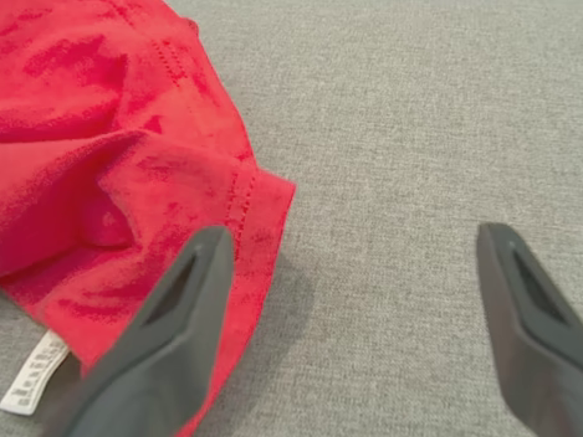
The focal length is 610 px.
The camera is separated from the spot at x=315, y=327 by 7.9 inches.
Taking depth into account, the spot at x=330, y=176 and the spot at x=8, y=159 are 4.6 inches apart.
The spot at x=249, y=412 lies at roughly 7.2 inches from the camera.
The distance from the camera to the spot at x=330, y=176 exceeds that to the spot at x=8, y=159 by 1.8 inches.
